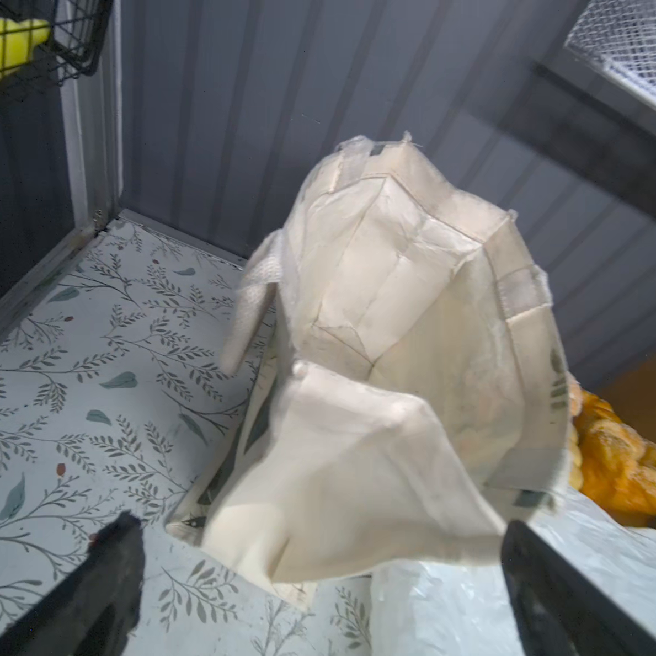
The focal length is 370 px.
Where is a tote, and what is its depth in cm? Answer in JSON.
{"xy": [395, 444], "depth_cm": 16.3}
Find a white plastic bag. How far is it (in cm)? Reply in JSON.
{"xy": [443, 614], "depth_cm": 27.5}
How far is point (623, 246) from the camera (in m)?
0.48
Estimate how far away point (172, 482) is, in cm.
32.8
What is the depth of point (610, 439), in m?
0.46
